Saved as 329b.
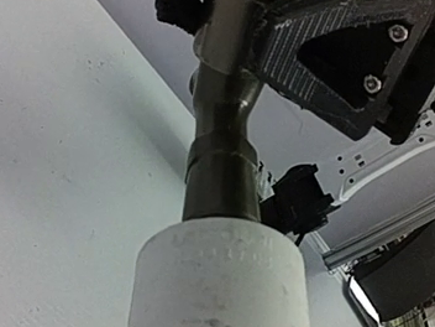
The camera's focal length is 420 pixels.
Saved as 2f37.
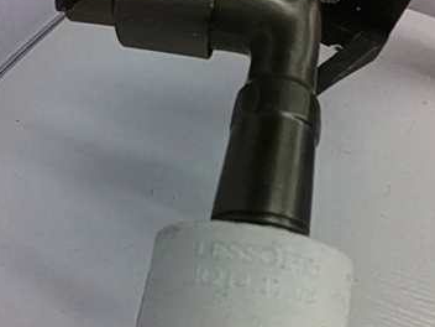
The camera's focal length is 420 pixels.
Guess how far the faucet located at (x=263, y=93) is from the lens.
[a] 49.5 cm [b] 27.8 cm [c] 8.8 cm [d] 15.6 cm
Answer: [c] 8.8 cm
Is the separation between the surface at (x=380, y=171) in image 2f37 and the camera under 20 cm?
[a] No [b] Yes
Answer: [a] No
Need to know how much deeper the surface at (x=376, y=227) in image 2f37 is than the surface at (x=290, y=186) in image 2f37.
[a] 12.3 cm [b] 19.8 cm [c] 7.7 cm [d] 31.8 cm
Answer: [d] 31.8 cm
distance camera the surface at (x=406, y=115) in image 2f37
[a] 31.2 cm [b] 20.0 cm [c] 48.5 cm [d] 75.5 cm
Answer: [c] 48.5 cm
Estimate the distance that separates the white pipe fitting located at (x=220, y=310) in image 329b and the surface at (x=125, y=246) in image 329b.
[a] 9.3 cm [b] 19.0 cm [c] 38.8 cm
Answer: [c] 38.8 cm
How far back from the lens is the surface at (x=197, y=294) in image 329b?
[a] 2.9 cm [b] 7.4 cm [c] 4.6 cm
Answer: [b] 7.4 cm
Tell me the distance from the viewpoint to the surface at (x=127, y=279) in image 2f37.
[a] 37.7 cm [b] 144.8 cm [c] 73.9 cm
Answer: [a] 37.7 cm
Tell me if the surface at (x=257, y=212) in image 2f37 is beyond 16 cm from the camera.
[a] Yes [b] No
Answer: [b] No
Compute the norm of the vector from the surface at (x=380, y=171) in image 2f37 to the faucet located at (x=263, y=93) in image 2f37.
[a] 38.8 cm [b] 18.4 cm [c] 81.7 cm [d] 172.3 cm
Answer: [a] 38.8 cm
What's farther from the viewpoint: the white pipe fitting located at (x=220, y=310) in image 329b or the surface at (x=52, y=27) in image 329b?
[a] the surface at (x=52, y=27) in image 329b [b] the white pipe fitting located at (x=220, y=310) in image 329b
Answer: [a] the surface at (x=52, y=27) in image 329b
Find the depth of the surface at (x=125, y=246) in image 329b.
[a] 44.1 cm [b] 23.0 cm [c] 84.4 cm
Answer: [a] 44.1 cm
